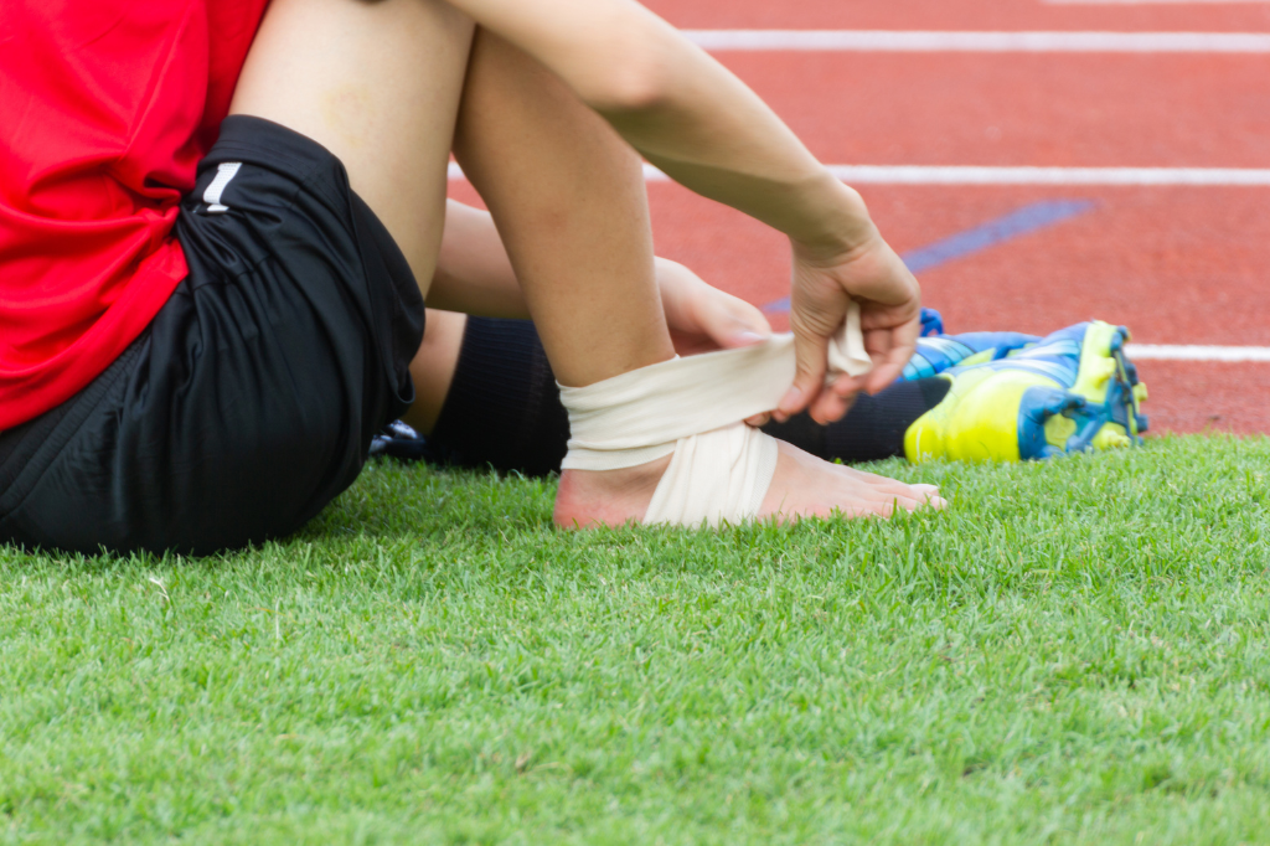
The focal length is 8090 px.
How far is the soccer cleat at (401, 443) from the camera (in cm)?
522.4
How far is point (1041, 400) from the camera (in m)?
5.171
